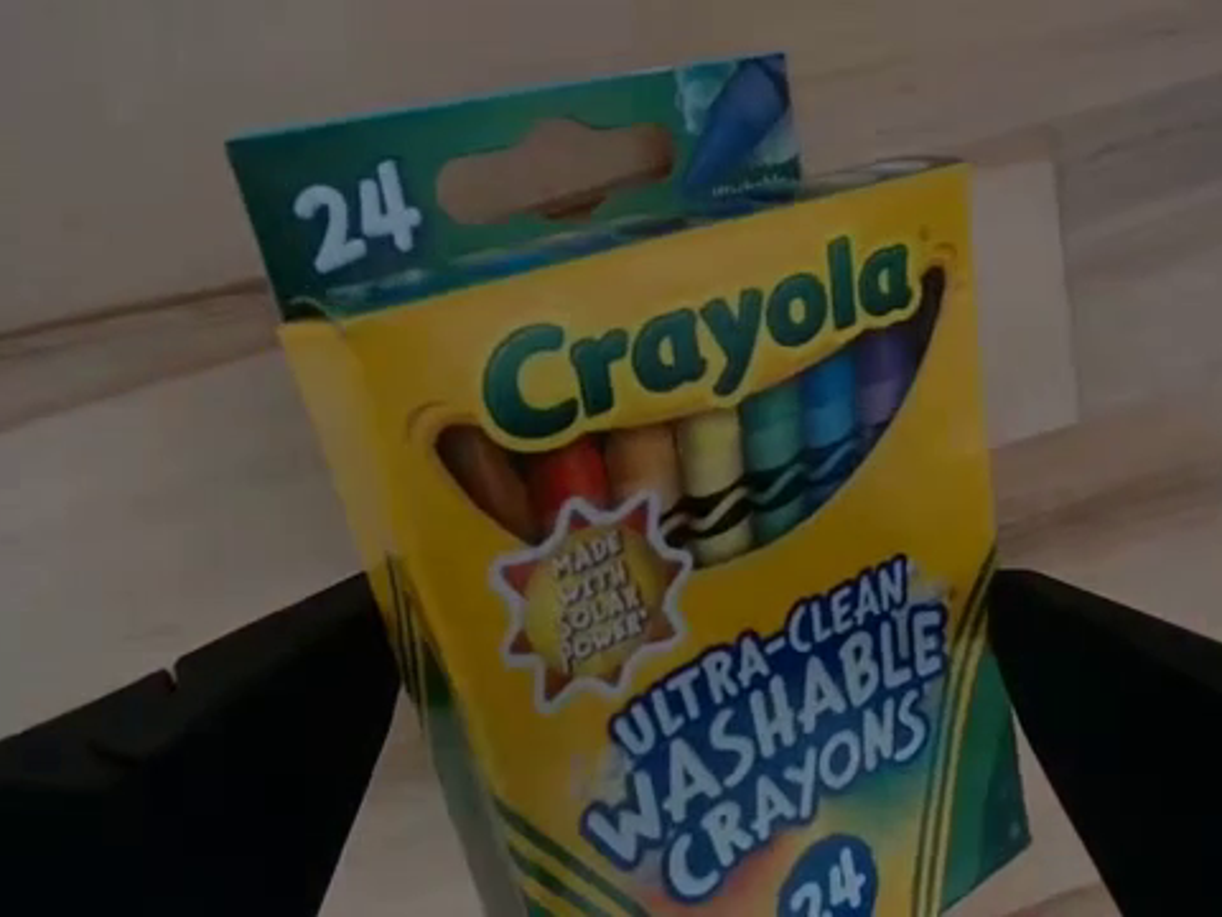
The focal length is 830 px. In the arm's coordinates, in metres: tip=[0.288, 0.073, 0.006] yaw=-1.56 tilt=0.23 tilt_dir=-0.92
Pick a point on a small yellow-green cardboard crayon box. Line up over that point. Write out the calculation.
Small yellow-green cardboard crayon box: pixel (658, 510)
Going straight down, the gripper lands at: (714, 611)
Gap right in the image: about -0.013 m
Gap up in the image: about 0.022 m
Image right, in the arm's axes = (cos(yaw), sin(yaw)) = (cos(-1.56), sin(-1.56)) = (0.011, -1.000)
Image up, in the arm's axes = (-sin(yaw), cos(yaw)) = (1.000, 0.011)
Move = gap right * image right + gap up * image up = -0.013 * (0.011, -1.000) + 0.022 * (1.000, 0.011) = (0.022, 0.013) m
Target = tip + move = (0.288, 0.073) + (0.022, 0.013) = (0.310, 0.086) m
Distance to move = sqrt(0.022^2 + 0.013^2) = 0.026 m
Lined up already (within 0.02 m)? 0.026 >= 0.02, so no
